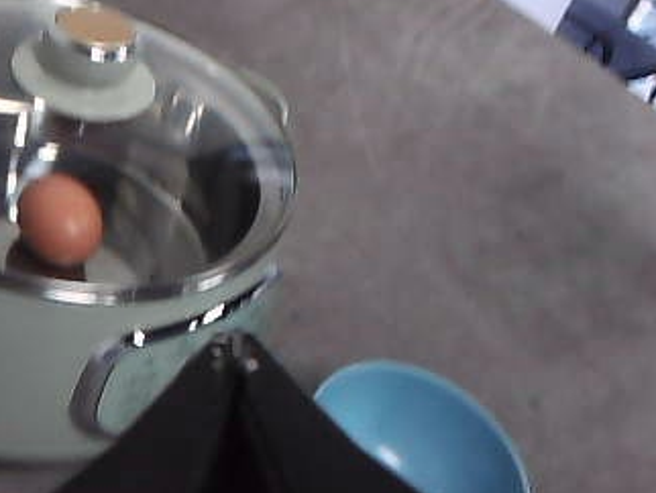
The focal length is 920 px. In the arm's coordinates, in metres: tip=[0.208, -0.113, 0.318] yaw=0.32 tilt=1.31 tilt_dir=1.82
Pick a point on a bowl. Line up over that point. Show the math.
Bowl: pixel (402, 412)
Going straight down, the gripper lands: below the image
Gap right in the image ≈ 0.169 m
Gap up in the image ≈ 0.243 m
Image right, in the arm's axes = (cos(yaw), sin(yaw)) = (cos(0.32), sin(0.32)) = (0.949, 0.315)
Image up, in the arm's axes = (-sin(yaw), cos(yaw)) = (-0.315, 0.949)
Move = gap right × image right + gap up × image up = 0.169 × (0.949, 0.315) + 0.243 × (-0.315, 0.949) = (0.084, 0.284) m
New position = tip + move = (0.208, -0.113) + (0.084, 0.284) = (0.292, 0.171) m
Length of the move = √(0.084² + 0.284²) = 0.296 m
Lined up to begin with (within 0.02 m)? 0.296 ≥ 0.02, so no
